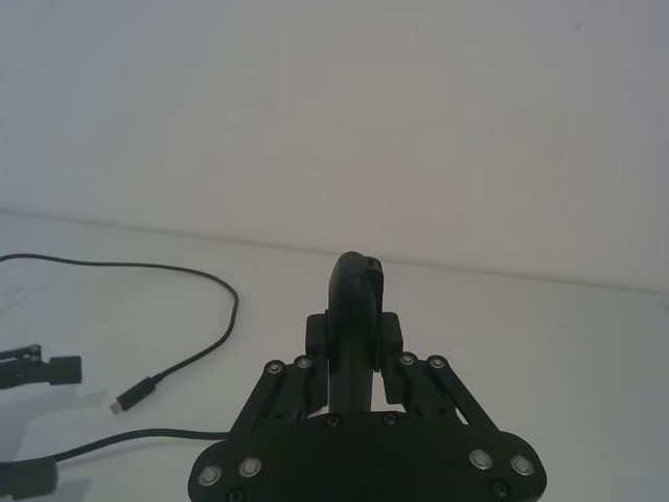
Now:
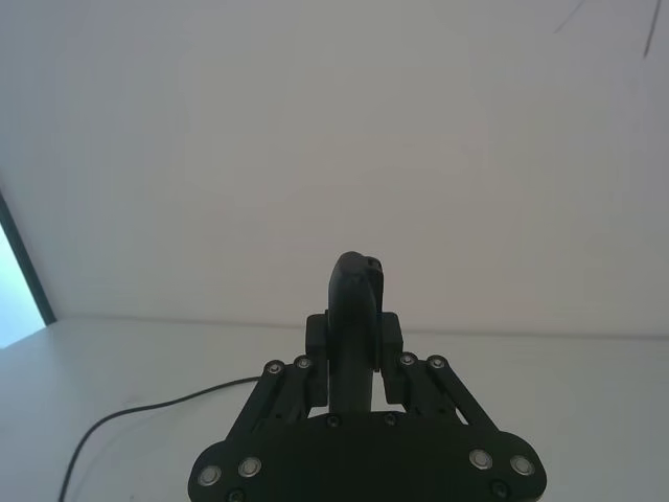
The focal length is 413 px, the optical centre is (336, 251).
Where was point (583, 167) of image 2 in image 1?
[521, 101]
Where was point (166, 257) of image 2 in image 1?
[76, 143]
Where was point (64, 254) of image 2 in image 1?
out of view
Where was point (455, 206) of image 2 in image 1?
[393, 124]
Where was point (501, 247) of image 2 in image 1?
[431, 173]
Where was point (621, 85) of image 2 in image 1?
[571, 19]
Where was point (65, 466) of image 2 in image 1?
out of view
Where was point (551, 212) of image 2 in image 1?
[484, 144]
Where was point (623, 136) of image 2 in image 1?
[562, 74]
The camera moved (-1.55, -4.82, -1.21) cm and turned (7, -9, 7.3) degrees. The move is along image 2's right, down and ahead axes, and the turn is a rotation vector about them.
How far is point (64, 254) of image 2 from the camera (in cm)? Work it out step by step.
In image 1: out of view, so can't triangulate
Depth by eye: about 72.4 cm
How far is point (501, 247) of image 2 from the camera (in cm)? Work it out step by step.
In image 1: (431, 173)
Lens distortion: small
Without the rotation = (431, 173) rotated by (-7, 9, -7.3) degrees = (492, 206)
Shift in y = 206 - 247 = -41 px
Pixels from centre = 206 - 251 = -45 px
Depth = (focal length * move down - pixels from centre * move ahead) / shift = (413 * (-4.82) - (-45) * (-1.21)) / (-41) = (-1990.66 - 54.45) / (-41) = -2045.11 / (-41) = 49.9 cm
